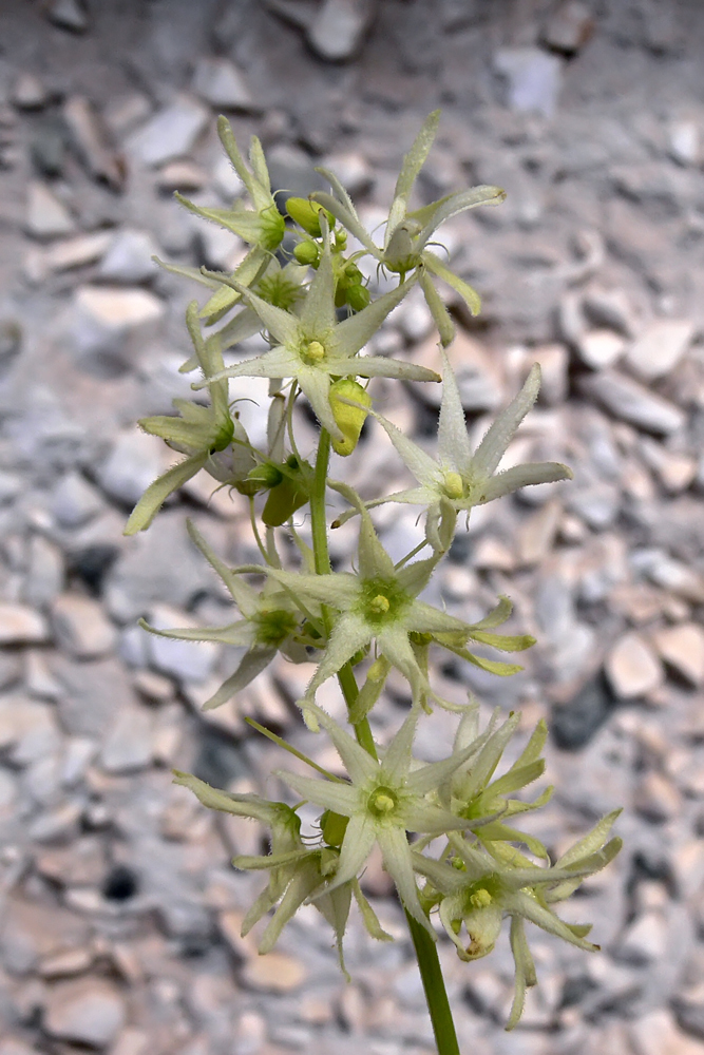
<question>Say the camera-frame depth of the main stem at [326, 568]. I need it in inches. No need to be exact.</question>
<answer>4 inches.</answer>
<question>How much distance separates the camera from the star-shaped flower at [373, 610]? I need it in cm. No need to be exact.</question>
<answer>9 centimetres.</answer>
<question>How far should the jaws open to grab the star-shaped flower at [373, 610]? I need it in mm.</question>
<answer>15 millimetres.</answer>
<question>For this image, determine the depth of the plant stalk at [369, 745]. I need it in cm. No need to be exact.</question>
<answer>10 centimetres.</answer>
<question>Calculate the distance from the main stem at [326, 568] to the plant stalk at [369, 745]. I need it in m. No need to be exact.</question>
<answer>0.01 metres.</answer>
